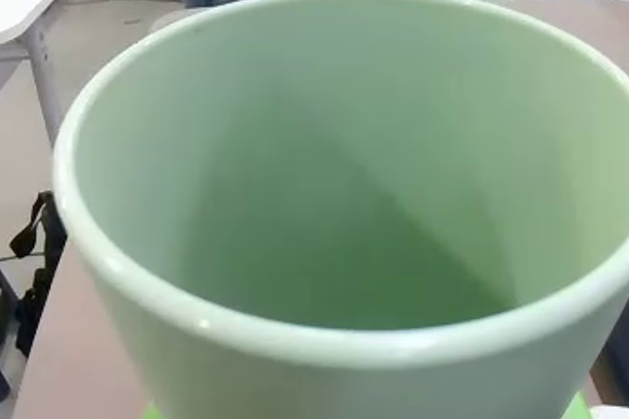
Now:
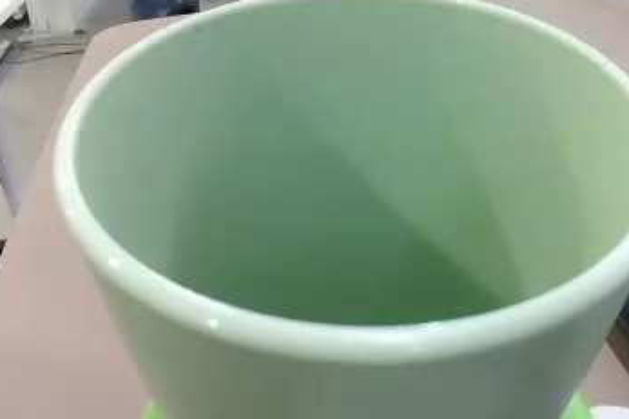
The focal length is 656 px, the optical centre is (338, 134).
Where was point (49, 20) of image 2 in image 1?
out of view
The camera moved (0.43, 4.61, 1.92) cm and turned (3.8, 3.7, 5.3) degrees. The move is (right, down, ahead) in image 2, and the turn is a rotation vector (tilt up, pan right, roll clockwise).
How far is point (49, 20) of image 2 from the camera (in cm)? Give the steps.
Match in image 1: out of view, so can't triangulate
Estimated depth ~ 349.4 cm
